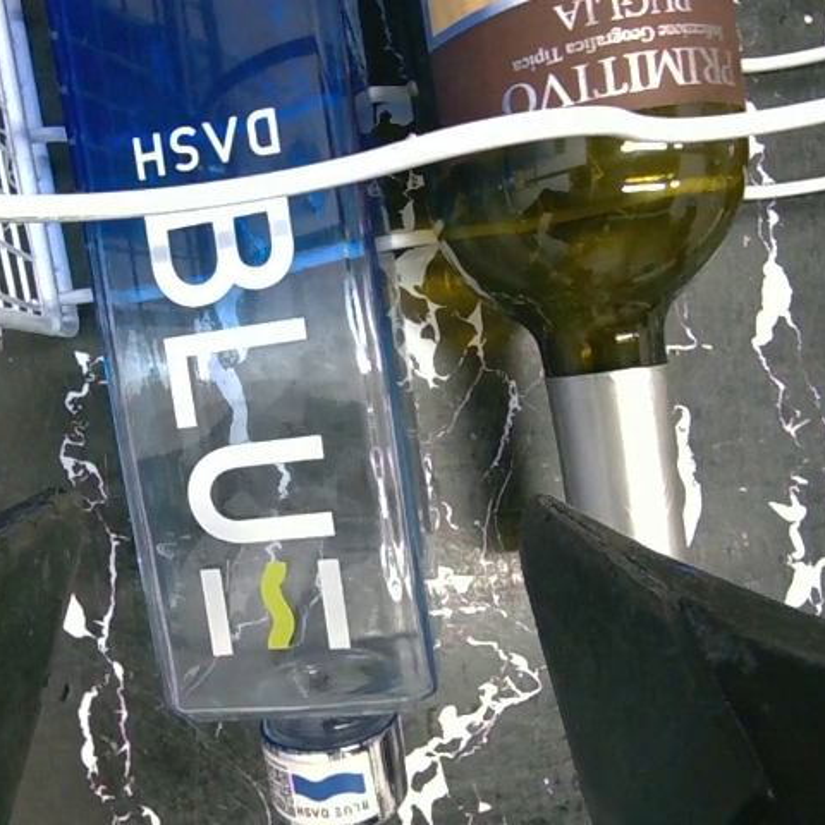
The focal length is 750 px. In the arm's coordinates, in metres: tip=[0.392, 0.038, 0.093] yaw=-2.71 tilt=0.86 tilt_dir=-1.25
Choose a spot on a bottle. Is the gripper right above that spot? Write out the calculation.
Bottle: at (588, 219)
Going straight down, the gripper lands at: (298, 507)
Gap right in the picture: about 0.065 m
Gap up in the picture: about 0.062 m
Picture right, in the arm's axes = (cos(yaw), sin(yaw)) = (cos(-2.71), sin(-2.71)) = (-0.908, -0.418)
Picture up, in the arm's axes = (-sin(yaw), cos(yaw)) = (0.418, -0.908)
Move = gap right * picture right + gap up * picture up = 0.065 * (-0.908, -0.418) + 0.062 * (0.418, -0.908) = (-0.033, -0.083) m
New position = tip + move = (0.392, 0.038) + (-0.033, -0.083) = (0.359, -0.045) m
Distance to move = sqrt((-0.033)^2 + (-0.083)^2) = 0.089 m
Lined up (within 0.02 m)? 0.089 >= 0.02, so no
